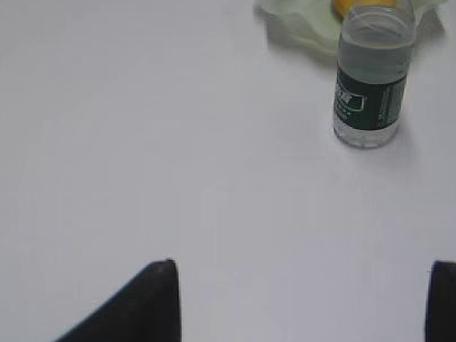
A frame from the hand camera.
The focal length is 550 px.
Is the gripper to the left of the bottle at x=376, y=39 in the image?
Yes
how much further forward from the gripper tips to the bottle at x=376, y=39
About 29.9 cm
